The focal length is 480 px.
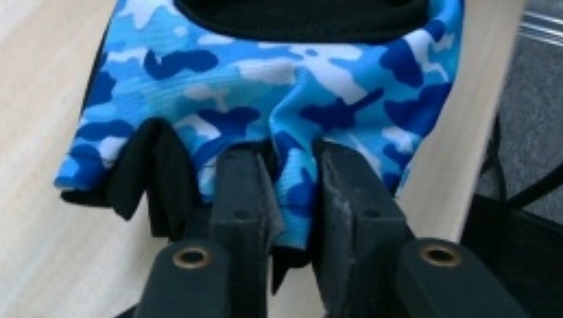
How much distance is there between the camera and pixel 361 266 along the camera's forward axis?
2.90 inches

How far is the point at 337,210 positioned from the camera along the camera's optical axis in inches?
3.13

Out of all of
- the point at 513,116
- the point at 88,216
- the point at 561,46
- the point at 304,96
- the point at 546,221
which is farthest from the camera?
the point at 561,46

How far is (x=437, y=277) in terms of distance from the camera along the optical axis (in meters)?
0.065

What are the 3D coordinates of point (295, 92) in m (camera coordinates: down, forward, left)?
(-0.012, 0.087, -0.002)

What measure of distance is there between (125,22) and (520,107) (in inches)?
43.47

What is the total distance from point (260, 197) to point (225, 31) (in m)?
0.032

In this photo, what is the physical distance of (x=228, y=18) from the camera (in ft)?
0.309

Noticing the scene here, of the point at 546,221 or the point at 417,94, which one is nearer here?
the point at 417,94

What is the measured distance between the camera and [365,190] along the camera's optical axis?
0.259 ft

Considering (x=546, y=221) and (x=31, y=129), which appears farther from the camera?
(x=546, y=221)

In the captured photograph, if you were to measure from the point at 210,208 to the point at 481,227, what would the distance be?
0.301 meters

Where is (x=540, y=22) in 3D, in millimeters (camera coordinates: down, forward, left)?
(-333, 1185, -627)

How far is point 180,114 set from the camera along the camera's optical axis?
8.9cm

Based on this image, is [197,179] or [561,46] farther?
[561,46]

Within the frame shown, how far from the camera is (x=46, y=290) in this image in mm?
136

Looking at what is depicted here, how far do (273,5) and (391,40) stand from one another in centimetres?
2.5

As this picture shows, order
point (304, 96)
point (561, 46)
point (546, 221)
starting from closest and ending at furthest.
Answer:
1. point (304, 96)
2. point (546, 221)
3. point (561, 46)

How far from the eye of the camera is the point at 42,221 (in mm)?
148

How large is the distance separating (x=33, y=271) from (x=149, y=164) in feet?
0.255

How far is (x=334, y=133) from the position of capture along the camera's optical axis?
93 mm

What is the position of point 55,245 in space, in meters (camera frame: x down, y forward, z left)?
(0.027, 0.144, 0.071)

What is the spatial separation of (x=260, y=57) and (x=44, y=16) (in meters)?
0.156
